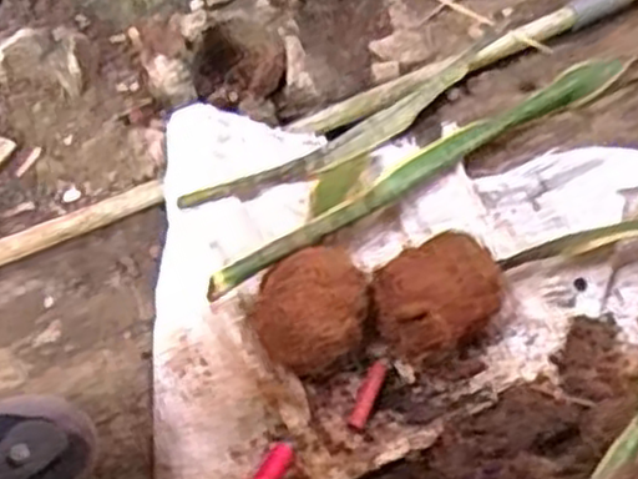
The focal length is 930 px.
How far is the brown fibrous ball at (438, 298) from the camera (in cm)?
74.3
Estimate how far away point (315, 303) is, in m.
0.702
